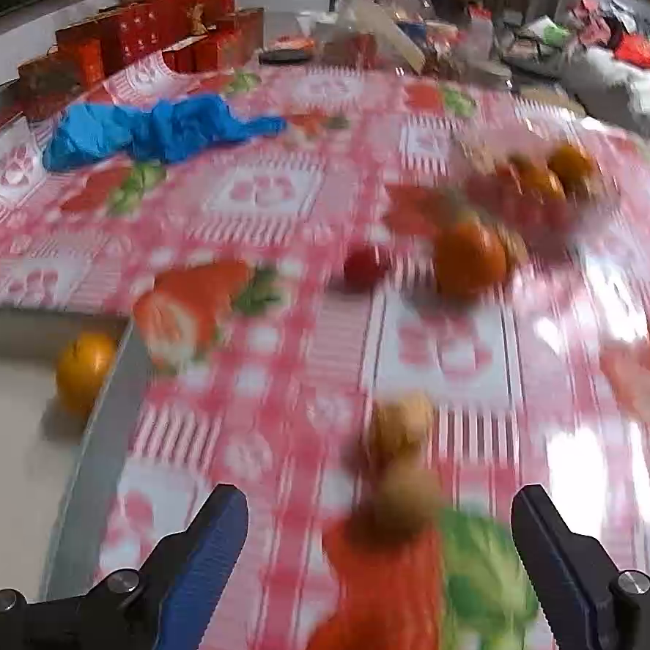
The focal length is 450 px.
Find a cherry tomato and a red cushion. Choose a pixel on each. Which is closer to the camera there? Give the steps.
Cherry tomato: pixel (368, 262), depth ≈ 22.8 cm
Red cushion: pixel (637, 51), depth ≈ 153.8 cm
Compare the depths: 22.8 < 153.8
Answer: cherry tomato
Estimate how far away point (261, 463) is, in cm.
17.4
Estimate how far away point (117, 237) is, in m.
0.25
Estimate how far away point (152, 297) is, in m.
0.22
